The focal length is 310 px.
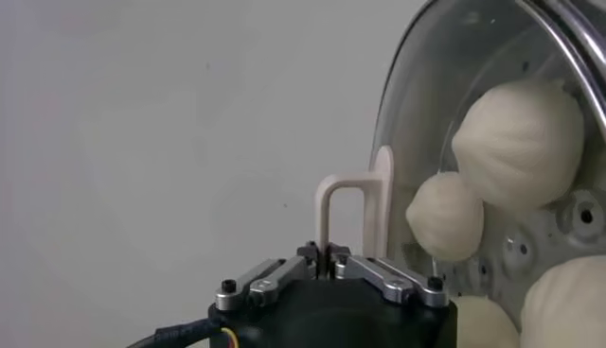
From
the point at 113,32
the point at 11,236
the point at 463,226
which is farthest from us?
the point at 11,236

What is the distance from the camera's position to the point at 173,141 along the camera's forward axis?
52.3 cm

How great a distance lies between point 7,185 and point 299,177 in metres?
0.503

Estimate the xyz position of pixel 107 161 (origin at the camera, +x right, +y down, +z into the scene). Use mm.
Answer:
(-333, -31, 528)

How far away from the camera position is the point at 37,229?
1.782ft

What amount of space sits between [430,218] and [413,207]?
22 mm

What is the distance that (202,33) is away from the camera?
19.53 inches

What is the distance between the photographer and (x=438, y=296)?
0.494 ft

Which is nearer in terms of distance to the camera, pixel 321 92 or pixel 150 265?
pixel 321 92

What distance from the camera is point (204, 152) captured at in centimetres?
52.6

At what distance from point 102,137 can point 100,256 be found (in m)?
0.212

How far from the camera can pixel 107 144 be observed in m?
0.524

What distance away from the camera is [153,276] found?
56.0 centimetres

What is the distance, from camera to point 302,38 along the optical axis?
19.58 inches

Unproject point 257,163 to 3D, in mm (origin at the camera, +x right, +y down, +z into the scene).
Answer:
(-78, -27, 530)

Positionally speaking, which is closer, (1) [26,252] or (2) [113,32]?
(2) [113,32]

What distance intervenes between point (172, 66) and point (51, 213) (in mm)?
334
